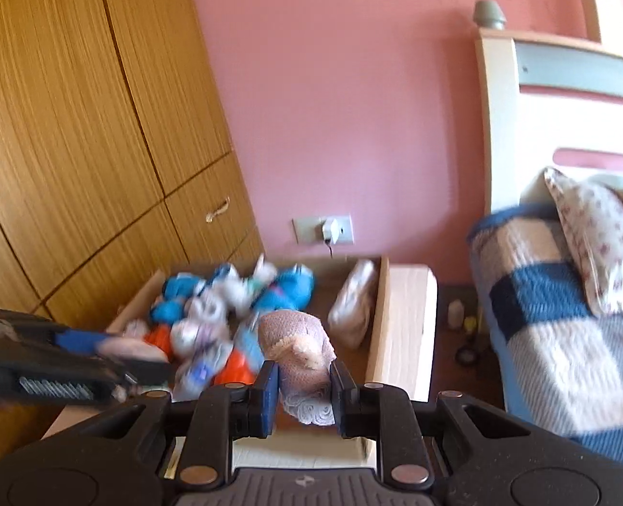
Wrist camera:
- Guess how far the spot at pixel (204,414) is from the lens.
a: 8 centimetres
b: 5 centimetres
- a
- Need the camera-distance difference: the spot at pixel (420,80) minus the spot at pixel (71,435).
a: 128 centimetres
b: 68 centimetres
- b
- Depth check: is the spot at pixel (401,82) in front of the spot at pixel (332,465) from the camera's point of view?
a: Yes
b: No
- b
- does the camera sit more than 42 centimetres from the spot at pixel (217,152)
a: Yes
b: No
- a
- I need to know: is the spot at pixel (249,324) over 60 centimetres from the camera?
a: Yes
b: No
- b
- Estimate the real-world distance between the spot at pixel (401,82) and the spot at pixel (420,80).
a: 2 centimetres
b: 5 centimetres
- b
